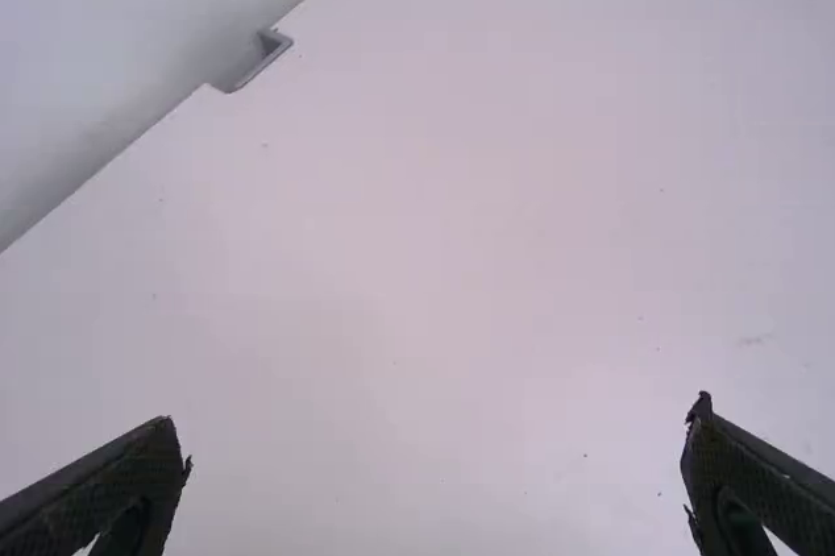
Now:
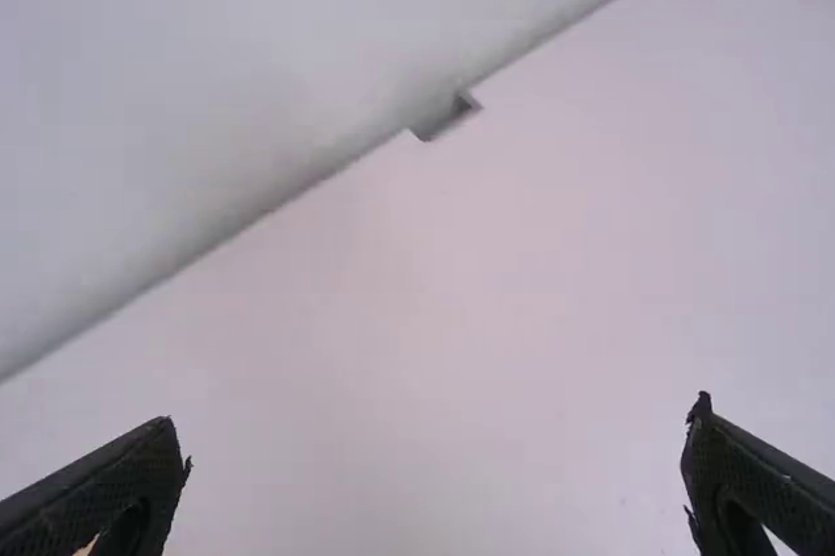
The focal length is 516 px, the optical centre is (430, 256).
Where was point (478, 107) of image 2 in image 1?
[287, 42]
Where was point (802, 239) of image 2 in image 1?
[673, 102]
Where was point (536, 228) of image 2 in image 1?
[390, 156]
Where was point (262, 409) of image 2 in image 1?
hidden
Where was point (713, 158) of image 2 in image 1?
[561, 43]
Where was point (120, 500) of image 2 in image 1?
on the gripper
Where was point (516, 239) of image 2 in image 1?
[370, 174]
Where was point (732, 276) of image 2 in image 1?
[618, 155]
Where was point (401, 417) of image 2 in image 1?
[273, 431]
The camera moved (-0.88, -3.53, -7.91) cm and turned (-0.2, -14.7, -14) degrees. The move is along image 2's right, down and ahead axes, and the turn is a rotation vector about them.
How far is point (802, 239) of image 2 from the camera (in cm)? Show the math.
Same point in image 1: (673, 102)
Lens distortion: small
With the camera's turn undone = (673, 102) rotated by (0.2, 14.7, 14) degrees = (900, 164)
Parallax in x = 900 - 802 = 98 px
Pixels from centre = 900 - 430 = 470 px
Depth = (focal length · move right - pixels from centre · move ahead) / parallax = (516 · (-0.88) - 470 · (-7.91)) / 98 = (-454.08 - (-3717.7)) / 98 = 3263.62 / 98 = 33.3 cm
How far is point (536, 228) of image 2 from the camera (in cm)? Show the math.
Same point in image 1: (390, 156)
Lens distortion: small
With the camera's turn undone = (390, 156) rotated by (0.2, 14.7, 14) degrees = (549, 162)
Parallax in y = 162 - 228 = -66 px
Pixels from centre = 162 - 256 = -94 px
Depth = (focal length · move down - pixels from centre · move ahead) / parallax = (516 · (-3.53) - (-94) · (-7.91)) / (-66) = (-1821.48 - 743.54) / (-66) = -2565.02 / (-66) = 38.9 cm
